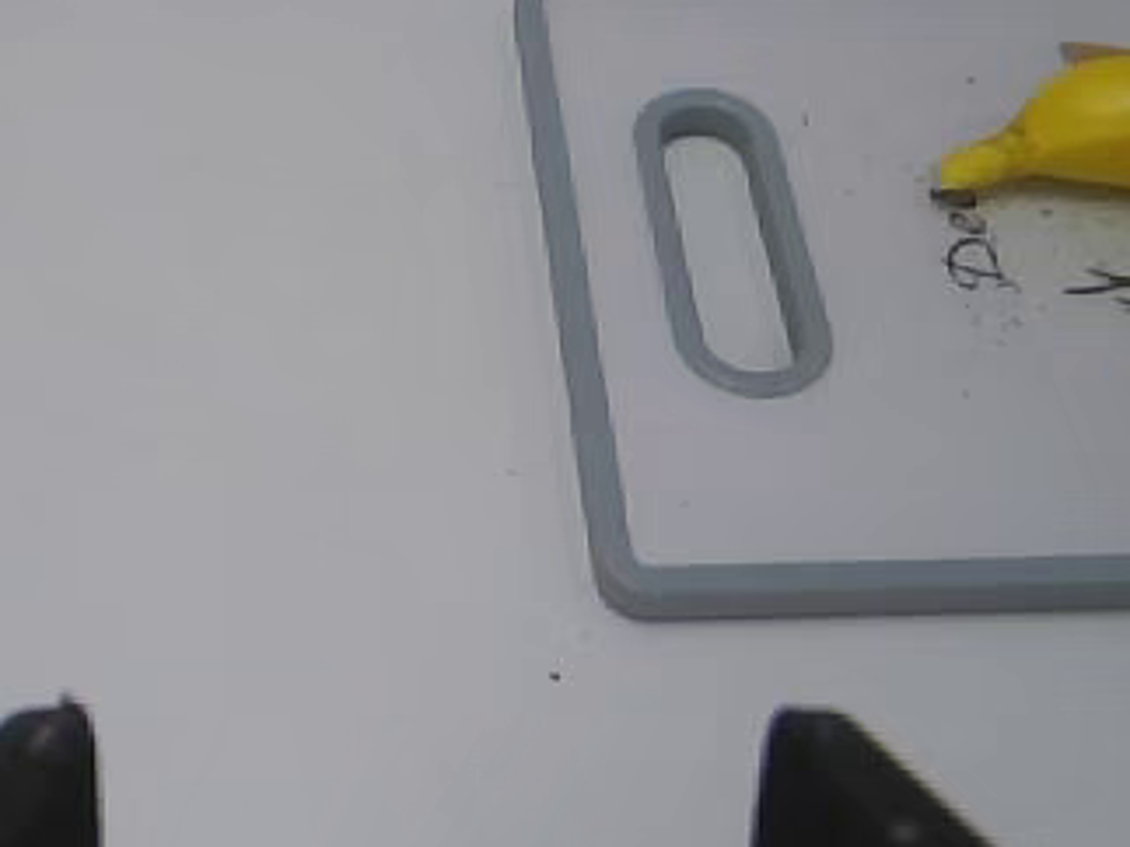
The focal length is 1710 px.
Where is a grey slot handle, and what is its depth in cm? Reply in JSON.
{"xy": [673, 117], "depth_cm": 49.0}
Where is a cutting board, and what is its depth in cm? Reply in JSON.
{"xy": [858, 397], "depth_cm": 42.5}
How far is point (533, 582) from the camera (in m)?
0.394
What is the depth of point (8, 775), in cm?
10.4
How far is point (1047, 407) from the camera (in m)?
0.425
